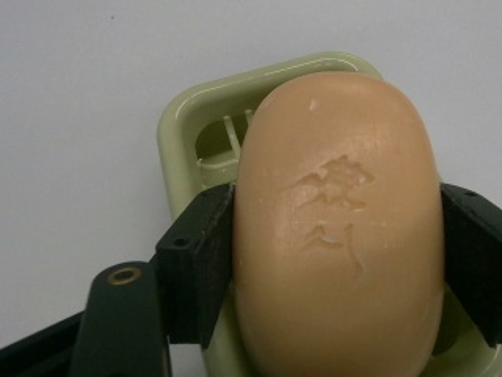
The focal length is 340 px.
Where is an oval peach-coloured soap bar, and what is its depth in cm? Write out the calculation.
Position in the image: (338, 230)
Endpoints: (234, 224), (441, 224)
Apparent size = 441 − 234 = 207 px
Physical size ≈ 5.1 cm
Distance = focal length × physical size ÷ apparent size = 340 × 5.1 ÷ 207 = 8.4 cm
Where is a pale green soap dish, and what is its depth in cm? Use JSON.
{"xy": [206, 117], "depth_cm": 12.7}
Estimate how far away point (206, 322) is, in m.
0.072
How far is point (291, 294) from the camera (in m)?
0.074
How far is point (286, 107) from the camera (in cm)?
8.9
